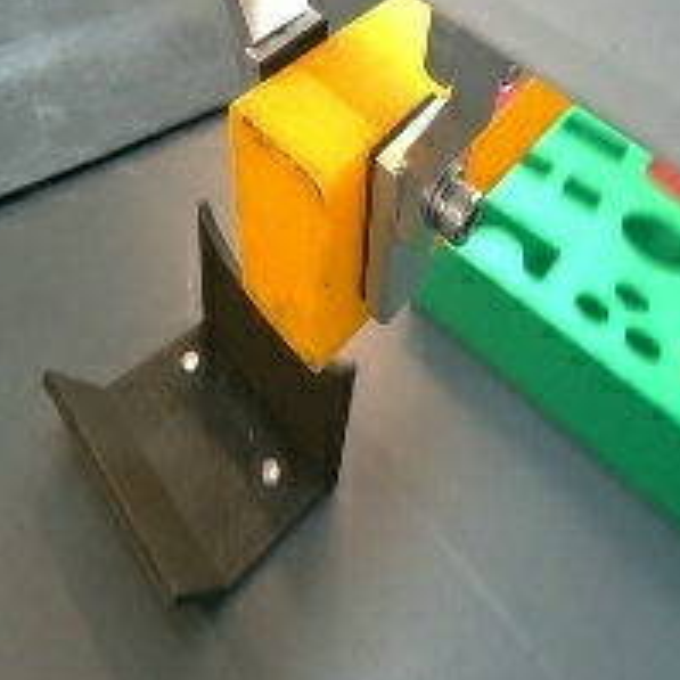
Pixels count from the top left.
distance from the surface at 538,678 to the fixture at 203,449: 19.0 centimetres.
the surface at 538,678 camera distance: 25.9 centimetres.
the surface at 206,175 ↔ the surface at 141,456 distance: 21.6 centimetres.
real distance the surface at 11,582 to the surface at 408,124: 24.5 centimetres.
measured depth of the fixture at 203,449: 29.3 centimetres.
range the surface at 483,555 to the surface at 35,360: 27.6 centimetres.
